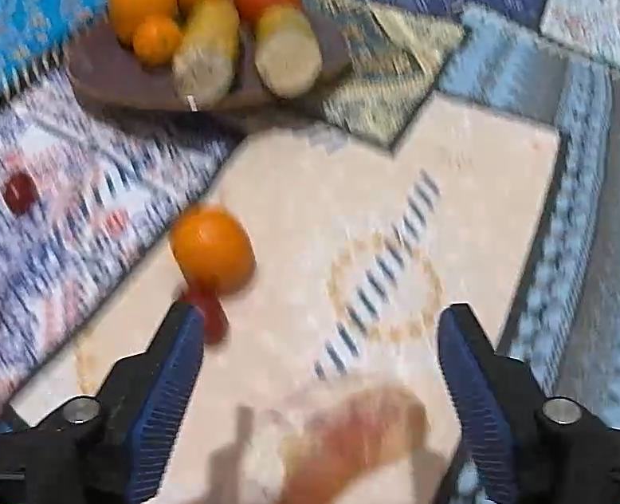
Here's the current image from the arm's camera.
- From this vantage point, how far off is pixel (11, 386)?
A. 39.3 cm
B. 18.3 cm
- B
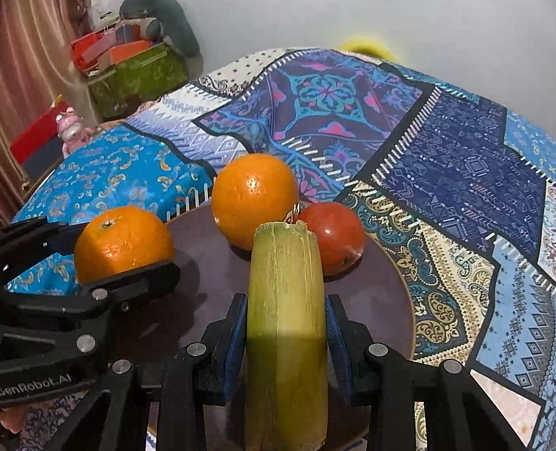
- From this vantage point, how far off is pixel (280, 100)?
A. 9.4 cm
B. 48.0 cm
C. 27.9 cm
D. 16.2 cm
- C
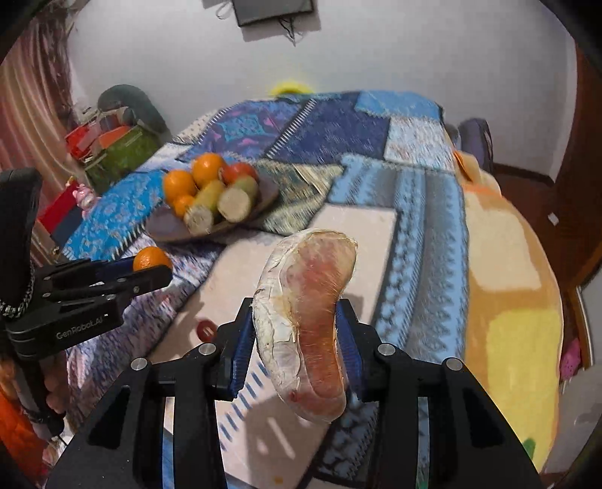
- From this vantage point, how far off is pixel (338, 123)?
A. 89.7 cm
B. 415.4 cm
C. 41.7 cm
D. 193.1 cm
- C
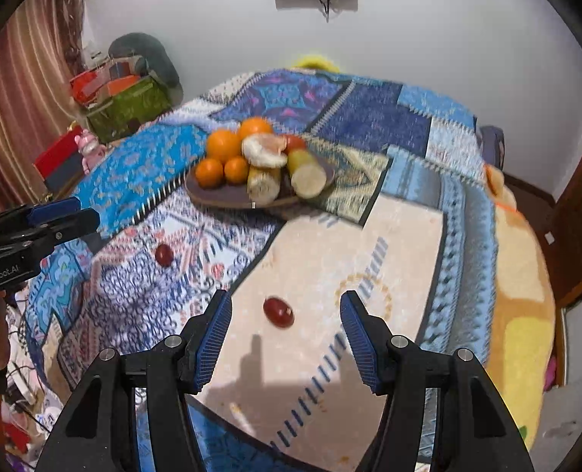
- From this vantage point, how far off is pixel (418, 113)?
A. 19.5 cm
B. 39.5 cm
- B
